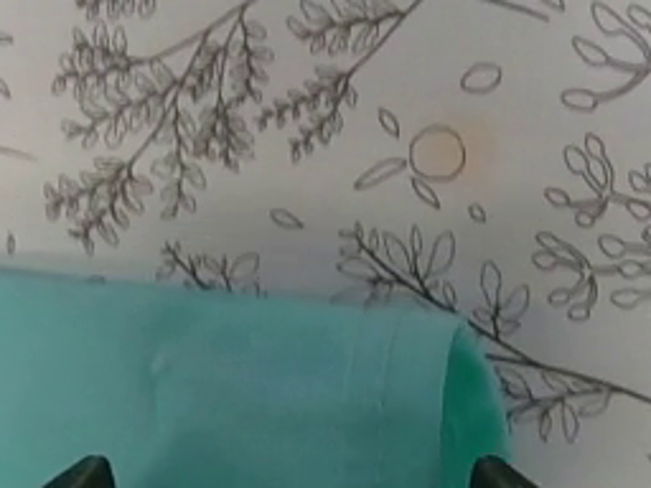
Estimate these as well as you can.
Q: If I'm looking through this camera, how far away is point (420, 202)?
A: 0.169 metres
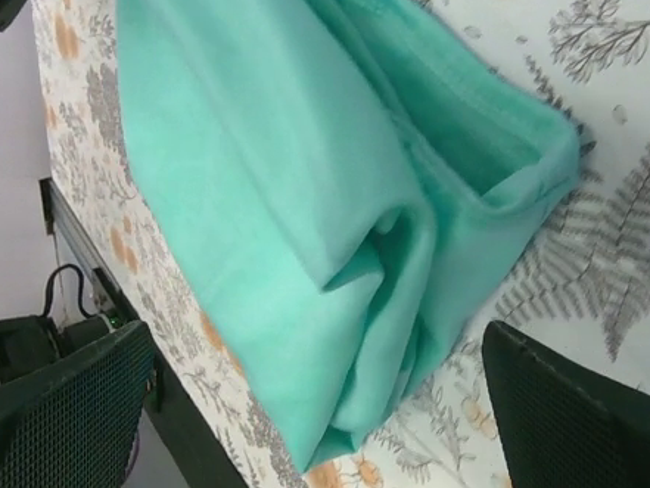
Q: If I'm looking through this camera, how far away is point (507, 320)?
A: 0.209 metres
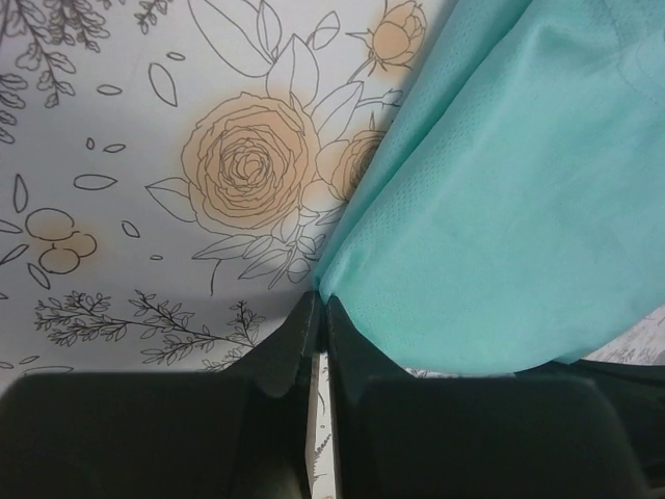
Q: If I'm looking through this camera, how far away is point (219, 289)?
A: 0.128 metres
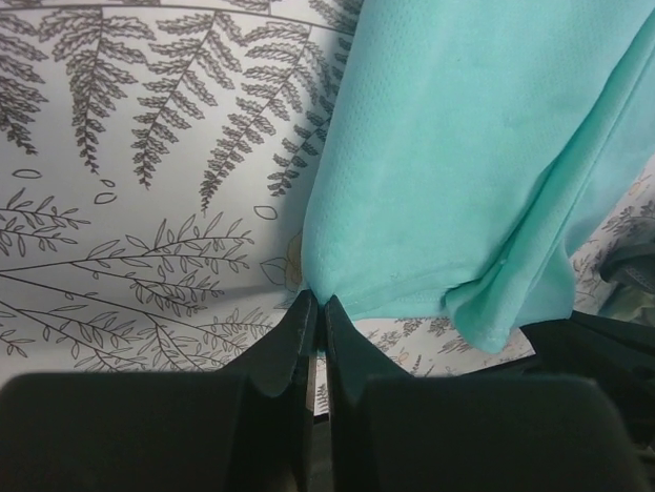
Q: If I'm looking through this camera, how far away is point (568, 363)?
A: 0.246 metres
